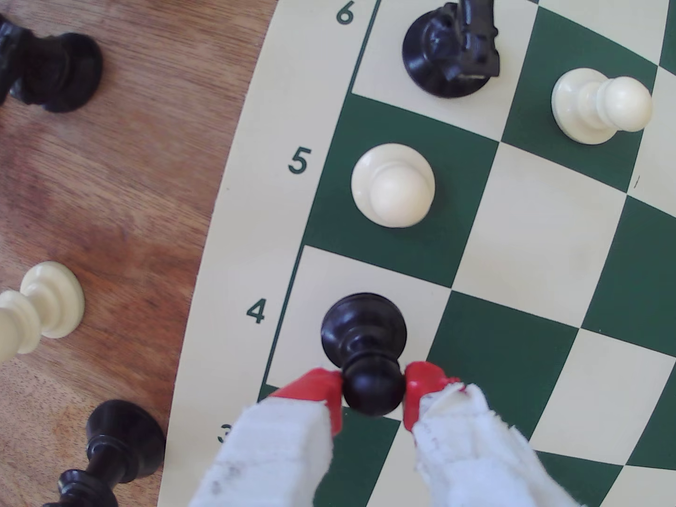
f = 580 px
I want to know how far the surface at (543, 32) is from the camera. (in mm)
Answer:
124mm
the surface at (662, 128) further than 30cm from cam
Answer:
no
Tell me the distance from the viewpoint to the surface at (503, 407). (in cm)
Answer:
14.4cm
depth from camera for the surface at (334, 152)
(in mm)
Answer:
132mm
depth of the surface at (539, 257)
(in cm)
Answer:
13.6cm
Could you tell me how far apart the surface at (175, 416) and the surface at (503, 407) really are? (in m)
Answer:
0.088m
